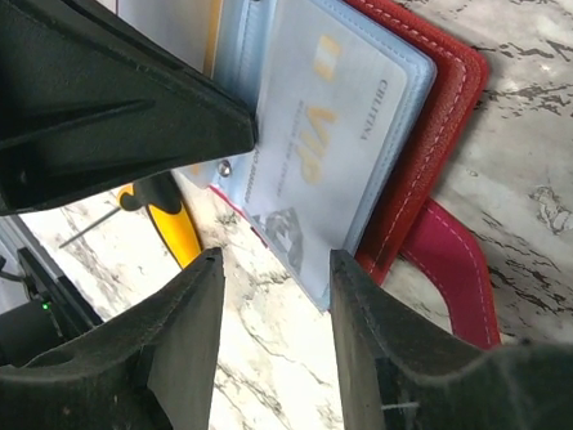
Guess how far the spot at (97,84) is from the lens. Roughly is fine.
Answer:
6 inches
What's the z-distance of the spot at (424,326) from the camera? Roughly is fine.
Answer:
3 inches
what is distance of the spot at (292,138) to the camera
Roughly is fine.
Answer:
6 inches
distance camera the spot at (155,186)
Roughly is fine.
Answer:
9 inches
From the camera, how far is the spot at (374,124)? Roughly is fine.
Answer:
5 inches
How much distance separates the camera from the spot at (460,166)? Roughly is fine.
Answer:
5 inches
